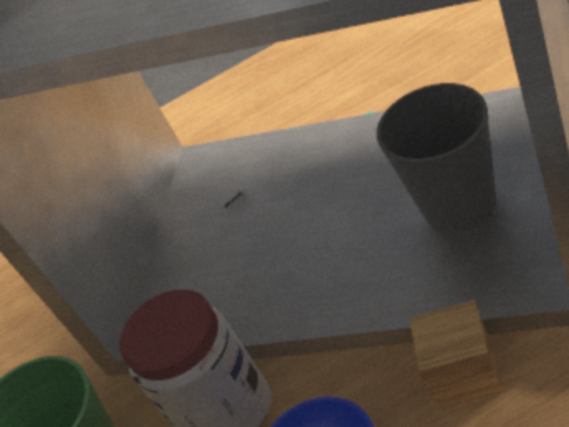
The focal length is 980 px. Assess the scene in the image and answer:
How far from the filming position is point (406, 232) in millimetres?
725

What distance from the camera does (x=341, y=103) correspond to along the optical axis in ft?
2.92

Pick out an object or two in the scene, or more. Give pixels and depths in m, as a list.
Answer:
- cup [454,176]: 0.655 m

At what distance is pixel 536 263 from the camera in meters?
0.66

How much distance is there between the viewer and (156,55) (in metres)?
0.52

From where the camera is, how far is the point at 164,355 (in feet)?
1.99

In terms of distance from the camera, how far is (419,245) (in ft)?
2.33

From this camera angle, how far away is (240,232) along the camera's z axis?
0.79 m

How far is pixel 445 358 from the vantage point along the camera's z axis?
1.971 ft
